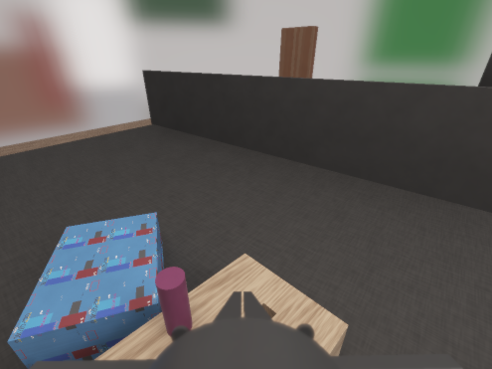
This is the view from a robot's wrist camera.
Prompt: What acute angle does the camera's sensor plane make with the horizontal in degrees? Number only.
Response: 63

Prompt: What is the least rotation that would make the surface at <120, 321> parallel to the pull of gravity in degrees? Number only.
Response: 0

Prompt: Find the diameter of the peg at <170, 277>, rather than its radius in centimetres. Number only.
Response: 2.3

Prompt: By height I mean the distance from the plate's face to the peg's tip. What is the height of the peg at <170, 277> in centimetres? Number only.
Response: 6.2

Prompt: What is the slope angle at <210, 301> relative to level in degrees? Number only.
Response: 0

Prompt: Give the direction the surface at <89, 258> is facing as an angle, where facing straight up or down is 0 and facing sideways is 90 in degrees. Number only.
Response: 0

